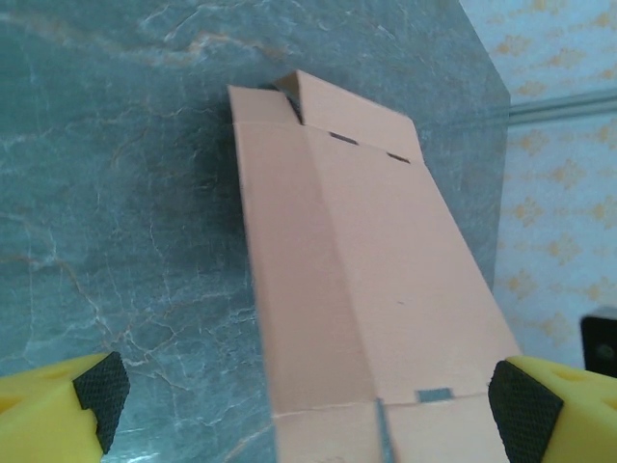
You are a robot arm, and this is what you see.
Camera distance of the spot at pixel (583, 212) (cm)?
around 66.6 cm
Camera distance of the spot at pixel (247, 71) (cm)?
around 24.9 cm
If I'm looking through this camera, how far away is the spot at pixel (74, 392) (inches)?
around 2.9 in
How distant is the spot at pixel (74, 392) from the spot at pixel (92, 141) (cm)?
around 14.2 cm
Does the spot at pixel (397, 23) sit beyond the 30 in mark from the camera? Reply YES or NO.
NO
